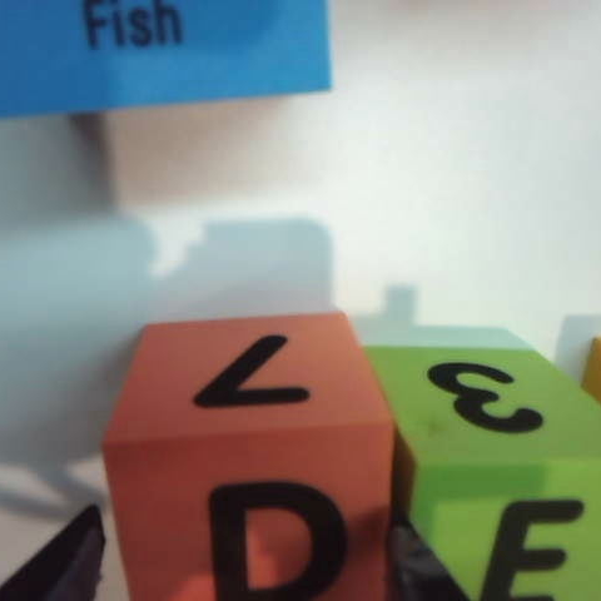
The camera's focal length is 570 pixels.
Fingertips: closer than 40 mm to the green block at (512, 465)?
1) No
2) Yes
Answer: 1
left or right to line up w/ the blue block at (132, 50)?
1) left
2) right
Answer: 1
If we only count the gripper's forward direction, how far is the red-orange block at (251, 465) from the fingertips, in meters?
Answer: 0.007 m
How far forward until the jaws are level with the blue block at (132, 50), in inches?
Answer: 0.6 in
